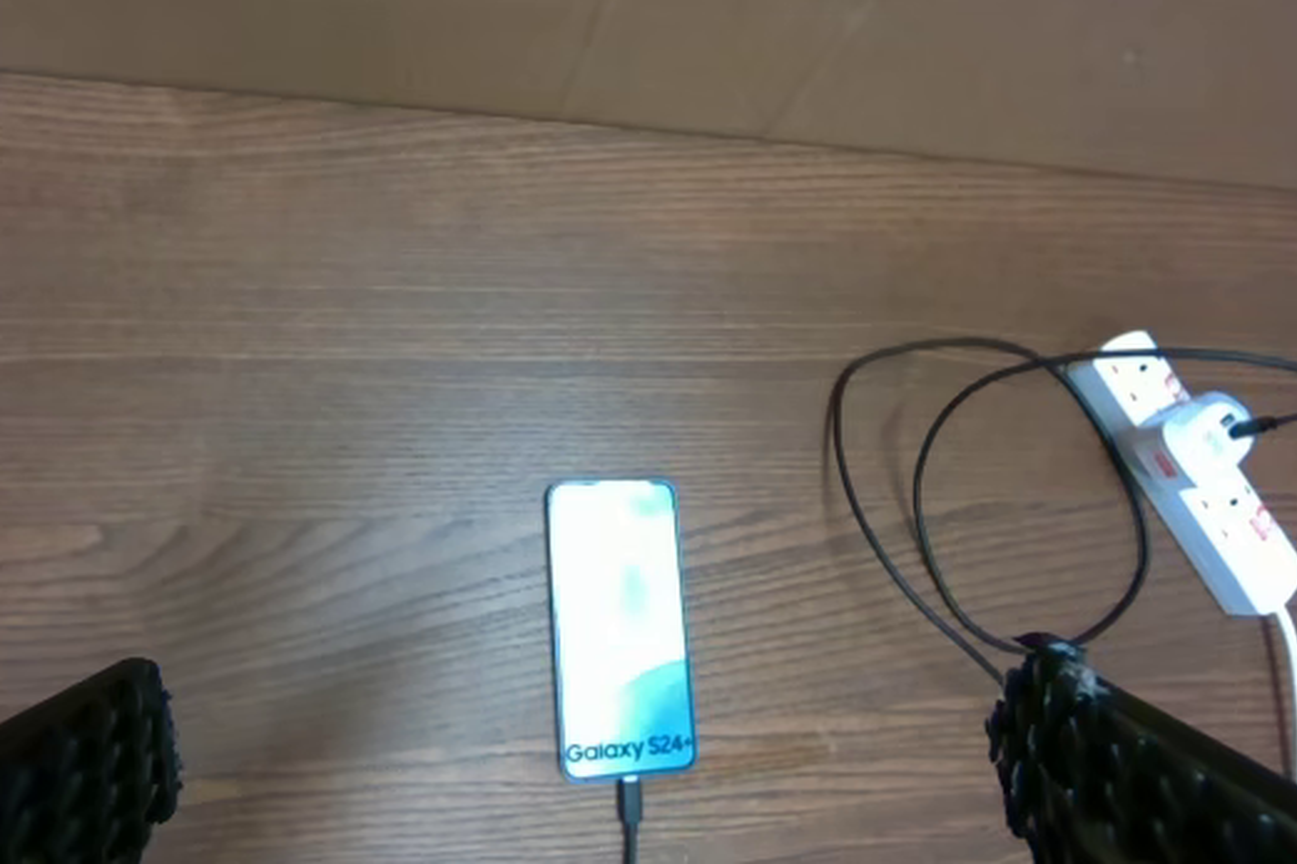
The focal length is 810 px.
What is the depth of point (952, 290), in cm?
56.7
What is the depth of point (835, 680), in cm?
47.8
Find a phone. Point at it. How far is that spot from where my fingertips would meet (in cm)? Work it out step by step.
Where the fingertips would meet: pixel (554, 703), depth ≈ 9.5 cm
Phone: pixel (623, 673), depth ≈ 44.1 cm
Forward = object depth - fingertip depth = 44.1 - 9.5 = 34.6 cm
Right of the fingertips ≈ 3.4 cm
Down from the fingertips ≈ 10.6 cm
Straight-line distance = √(forward² + right² + down²) = √(34.6² + 3.4² + 10.6²) = 36.3 cm
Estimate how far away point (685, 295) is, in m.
0.515
